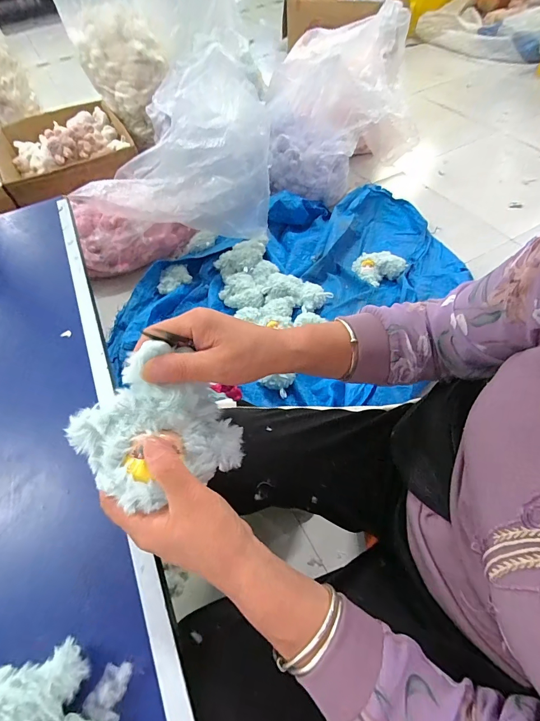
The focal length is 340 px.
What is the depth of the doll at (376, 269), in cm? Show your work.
Endpoints: (351, 268), (407, 268)
Real span ≈ 19.5 cm
Span in pixels = 407 - 351 = 56 px
Depth = focal length * real span / span in pixels = 340 * 19.5 / 56 = 118.4 cm
